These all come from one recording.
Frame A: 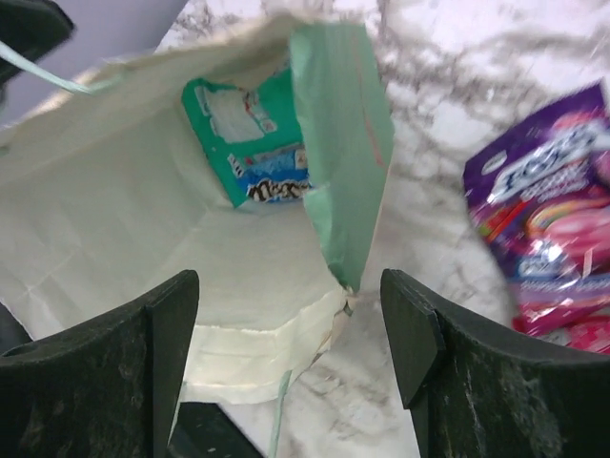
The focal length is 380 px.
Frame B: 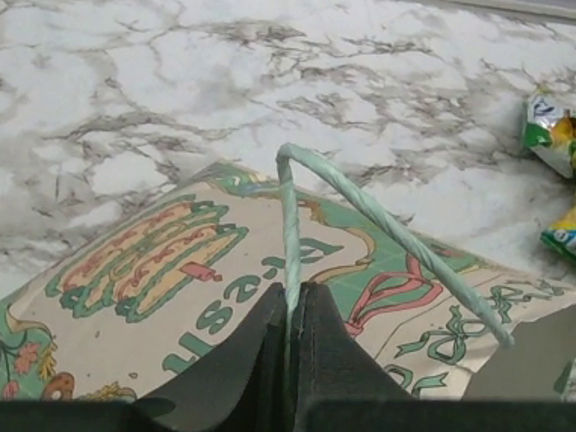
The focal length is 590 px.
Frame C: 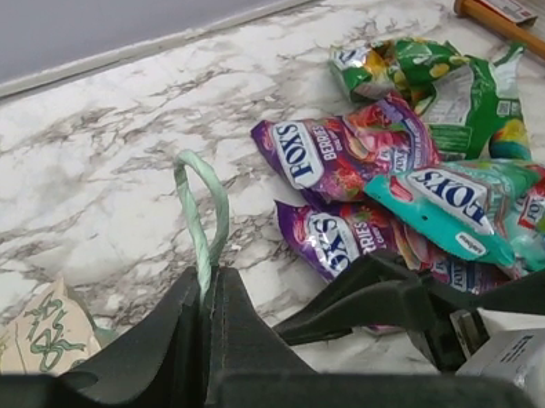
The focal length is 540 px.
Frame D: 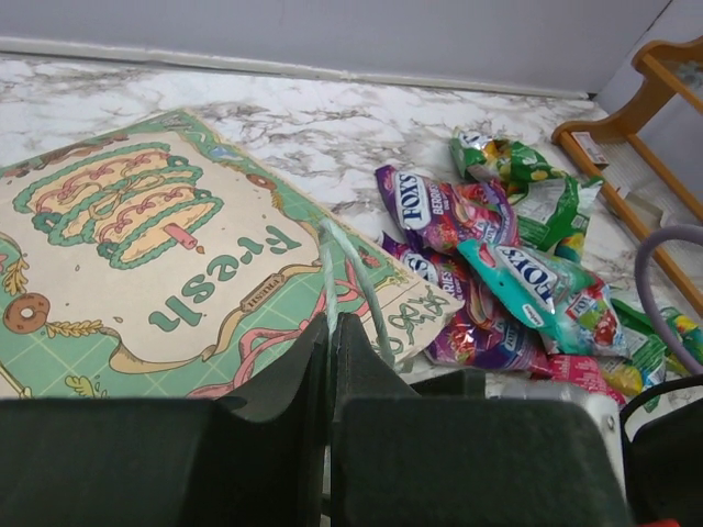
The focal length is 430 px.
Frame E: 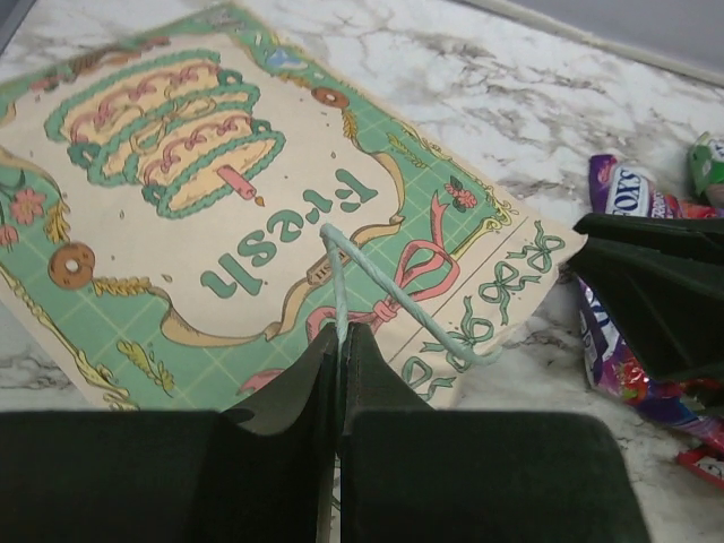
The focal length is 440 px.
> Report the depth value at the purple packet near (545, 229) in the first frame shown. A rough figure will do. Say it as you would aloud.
Twenty-seven centimetres.
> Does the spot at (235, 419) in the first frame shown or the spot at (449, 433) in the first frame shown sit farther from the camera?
The spot at (235, 419) in the first frame shown.
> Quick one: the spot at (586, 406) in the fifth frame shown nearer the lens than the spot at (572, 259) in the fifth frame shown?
No.
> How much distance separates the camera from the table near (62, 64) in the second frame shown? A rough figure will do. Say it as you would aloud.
Fifty-two centimetres.
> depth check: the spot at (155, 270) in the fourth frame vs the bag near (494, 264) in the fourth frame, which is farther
The bag near (494, 264) in the fourth frame.
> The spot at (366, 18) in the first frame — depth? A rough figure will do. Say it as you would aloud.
Forty-two centimetres.
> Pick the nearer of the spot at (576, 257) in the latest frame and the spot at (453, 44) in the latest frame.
The spot at (576, 257) in the latest frame.
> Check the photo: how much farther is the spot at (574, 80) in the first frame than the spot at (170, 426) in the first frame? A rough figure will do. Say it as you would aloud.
Twenty-one centimetres.
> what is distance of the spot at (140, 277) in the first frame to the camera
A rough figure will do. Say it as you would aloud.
Twenty-nine centimetres.
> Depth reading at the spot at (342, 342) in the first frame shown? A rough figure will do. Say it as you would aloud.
Thirty-four centimetres.
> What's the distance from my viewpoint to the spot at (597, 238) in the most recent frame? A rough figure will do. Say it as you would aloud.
Twenty-two centimetres.
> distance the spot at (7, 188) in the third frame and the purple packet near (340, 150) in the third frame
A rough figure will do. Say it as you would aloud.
Thirty-two centimetres.
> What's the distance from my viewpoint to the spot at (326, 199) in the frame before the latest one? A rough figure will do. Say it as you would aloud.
Forty-eight centimetres.
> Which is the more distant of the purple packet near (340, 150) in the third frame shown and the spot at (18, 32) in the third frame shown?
The spot at (18, 32) in the third frame shown.
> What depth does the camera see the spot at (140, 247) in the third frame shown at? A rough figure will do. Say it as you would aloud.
Forty-six centimetres.
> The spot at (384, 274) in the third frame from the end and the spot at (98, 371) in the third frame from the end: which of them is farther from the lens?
The spot at (384, 274) in the third frame from the end.
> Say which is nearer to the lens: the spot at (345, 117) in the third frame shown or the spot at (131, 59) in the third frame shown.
The spot at (345, 117) in the third frame shown.
